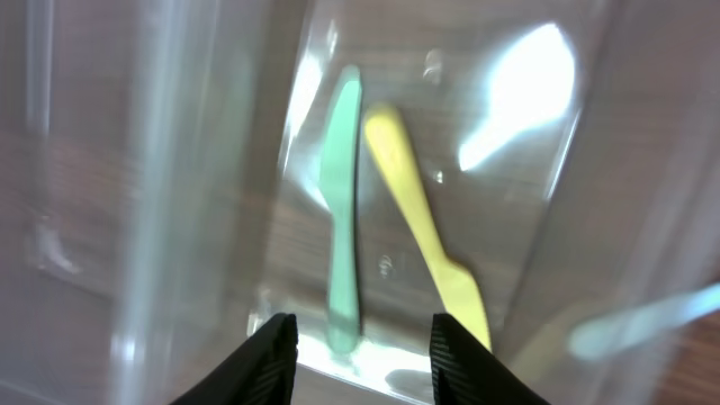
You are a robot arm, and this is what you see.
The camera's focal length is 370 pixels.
the blue knife at (341, 203) camera distance (meters): 0.231
depth reading for the surface at (515, 203) (meters): 0.212
the surface at (107, 368) z-depth (meters): 0.293
real distance the blue knife at (341, 203) to the surface at (452, 356) (meters): 0.164
the surface at (660, 62) distance to camera (meters): 0.187
real distance the surface at (349, 128) to the surface at (107, 368) (meters): 0.277
distance from camera to the surface at (452, 356) (meters): 0.073
